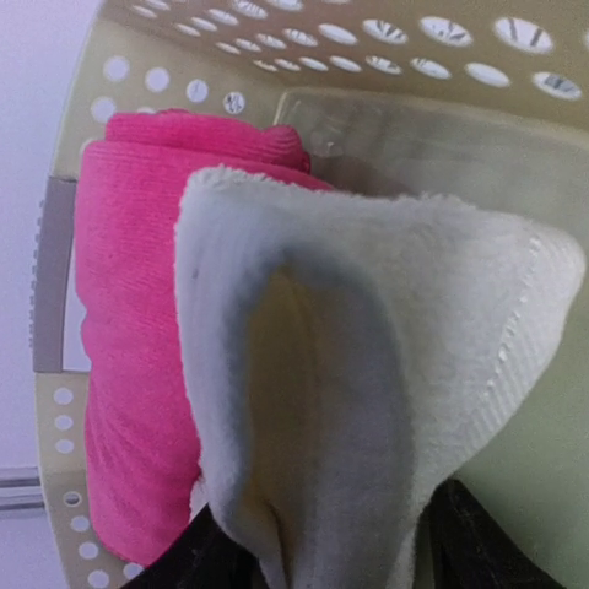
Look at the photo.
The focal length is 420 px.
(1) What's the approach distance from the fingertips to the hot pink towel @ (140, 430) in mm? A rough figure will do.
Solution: 11 mm
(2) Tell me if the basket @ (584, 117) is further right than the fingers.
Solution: Yes
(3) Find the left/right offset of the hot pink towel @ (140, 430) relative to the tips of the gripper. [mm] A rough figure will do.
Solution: Left by 55 mm
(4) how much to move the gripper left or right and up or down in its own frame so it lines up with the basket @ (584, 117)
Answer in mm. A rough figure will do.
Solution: Right by 45 mm; up by 88 mm
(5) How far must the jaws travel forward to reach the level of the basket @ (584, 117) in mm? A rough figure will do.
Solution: 11 mm
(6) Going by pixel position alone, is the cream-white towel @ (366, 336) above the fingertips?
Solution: Yes
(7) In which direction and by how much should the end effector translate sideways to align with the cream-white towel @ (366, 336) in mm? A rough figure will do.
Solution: Right by 3 mm
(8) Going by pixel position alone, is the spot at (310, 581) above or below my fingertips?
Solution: Below
